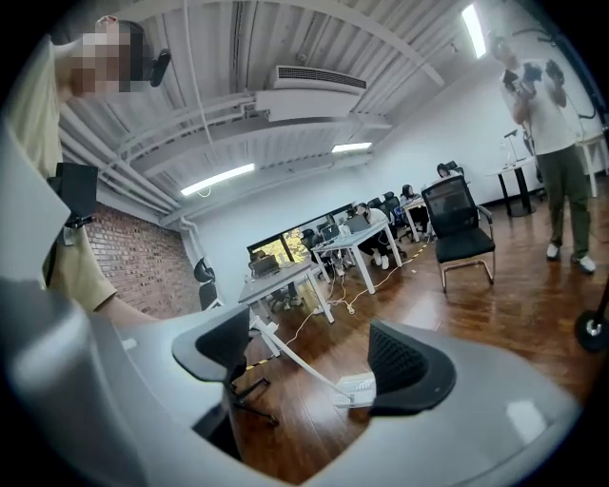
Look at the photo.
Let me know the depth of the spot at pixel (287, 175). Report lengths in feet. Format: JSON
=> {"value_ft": 9.9}
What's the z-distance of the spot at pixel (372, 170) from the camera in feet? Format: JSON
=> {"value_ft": 13.0}
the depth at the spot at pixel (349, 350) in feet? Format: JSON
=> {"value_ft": 3.3}
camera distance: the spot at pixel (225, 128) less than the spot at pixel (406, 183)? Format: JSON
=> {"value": true}
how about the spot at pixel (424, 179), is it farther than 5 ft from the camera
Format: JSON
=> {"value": true}
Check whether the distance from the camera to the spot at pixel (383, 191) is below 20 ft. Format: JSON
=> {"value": true}
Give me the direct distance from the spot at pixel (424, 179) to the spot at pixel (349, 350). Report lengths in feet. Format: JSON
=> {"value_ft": 12.4}
